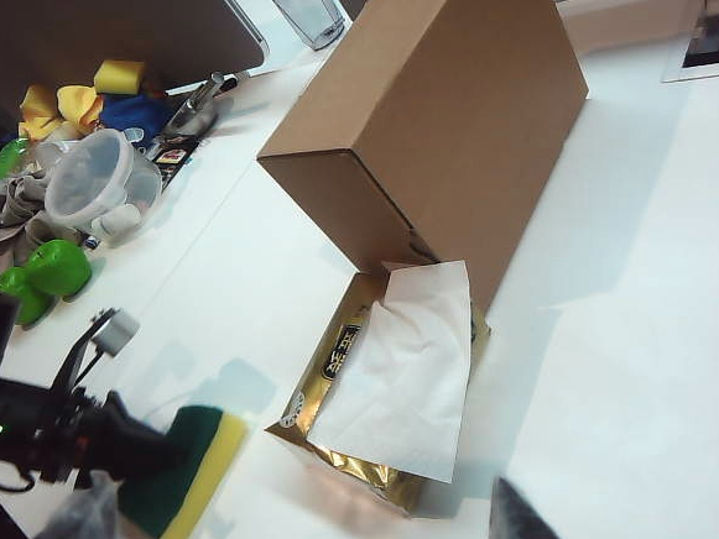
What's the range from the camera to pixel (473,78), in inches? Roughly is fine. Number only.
14
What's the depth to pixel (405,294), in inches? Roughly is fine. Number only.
14
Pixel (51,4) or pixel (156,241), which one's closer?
pixel (156,241)
